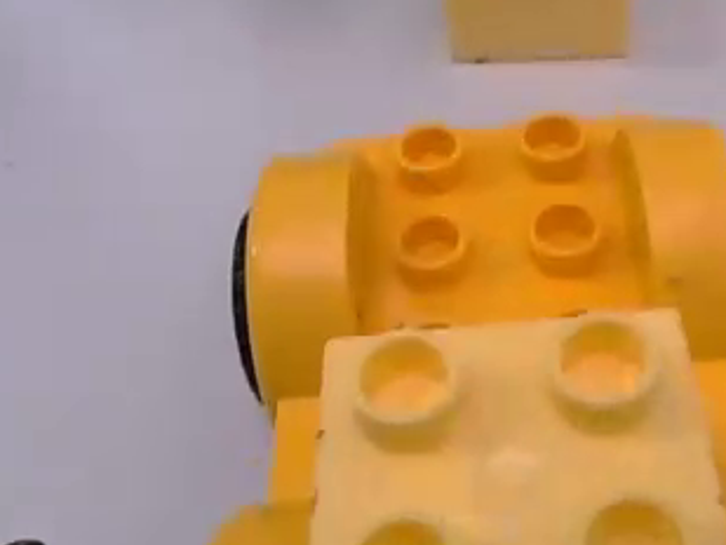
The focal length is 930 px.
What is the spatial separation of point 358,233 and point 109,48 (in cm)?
10.1

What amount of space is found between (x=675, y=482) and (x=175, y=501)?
0.233 feet

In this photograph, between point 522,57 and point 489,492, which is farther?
point 522,57

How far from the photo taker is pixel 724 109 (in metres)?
0.148

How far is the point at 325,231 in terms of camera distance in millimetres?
105

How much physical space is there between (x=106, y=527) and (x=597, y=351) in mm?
70

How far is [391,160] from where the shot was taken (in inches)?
4.70

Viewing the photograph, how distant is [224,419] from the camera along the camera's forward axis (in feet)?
0.414

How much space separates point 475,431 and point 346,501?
0.011 metres

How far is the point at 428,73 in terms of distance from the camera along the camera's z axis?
0.548 feet

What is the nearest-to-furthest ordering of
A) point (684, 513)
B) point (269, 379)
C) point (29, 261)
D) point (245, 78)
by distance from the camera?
point (684, 513), point (269, 379), point (29, 261), point (245, 78)

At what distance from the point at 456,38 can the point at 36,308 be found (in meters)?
0.082

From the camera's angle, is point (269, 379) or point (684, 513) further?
point (269, 379)

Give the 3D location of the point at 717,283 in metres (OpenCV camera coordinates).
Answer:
(0.038, 0.001, 0.096)

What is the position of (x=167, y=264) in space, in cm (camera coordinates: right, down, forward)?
(-2.9, -0.1, 14.7)

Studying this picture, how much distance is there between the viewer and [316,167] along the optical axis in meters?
0.112

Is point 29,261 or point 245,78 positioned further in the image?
point 245,78

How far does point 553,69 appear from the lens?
0.533ft

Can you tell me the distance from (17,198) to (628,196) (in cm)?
10.5

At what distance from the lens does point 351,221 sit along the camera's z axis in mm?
107

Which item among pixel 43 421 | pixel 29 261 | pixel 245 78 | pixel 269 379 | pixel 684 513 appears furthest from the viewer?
pixel 245 78

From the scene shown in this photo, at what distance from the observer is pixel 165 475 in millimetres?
122

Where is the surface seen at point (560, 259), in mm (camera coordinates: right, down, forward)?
(22, -1, 102)
